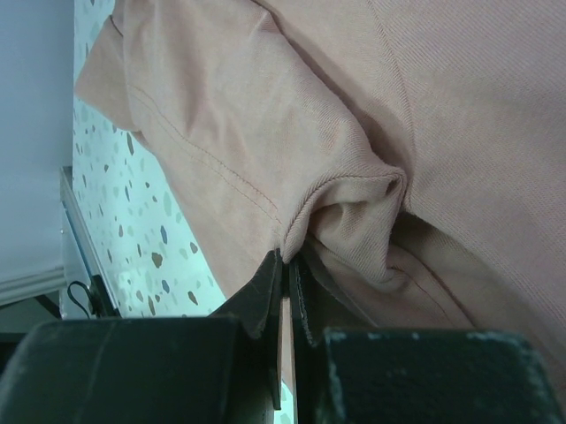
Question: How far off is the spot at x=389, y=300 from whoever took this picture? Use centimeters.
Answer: Its depth is about 12.0 cm.

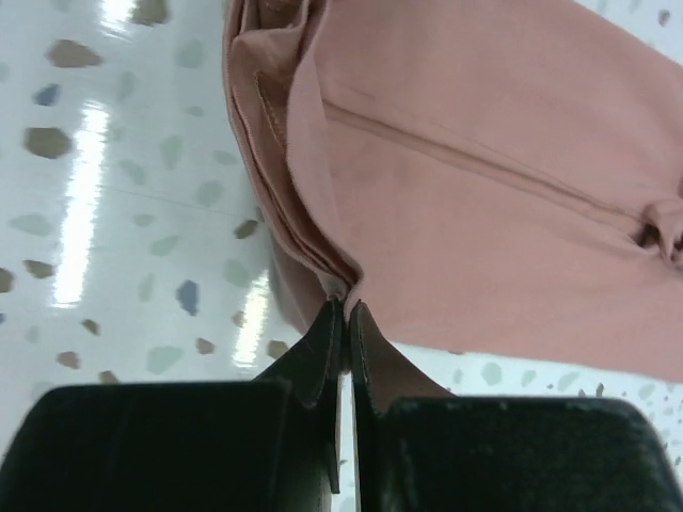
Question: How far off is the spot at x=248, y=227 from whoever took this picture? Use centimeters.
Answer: Its depth is about 22.8 cm.

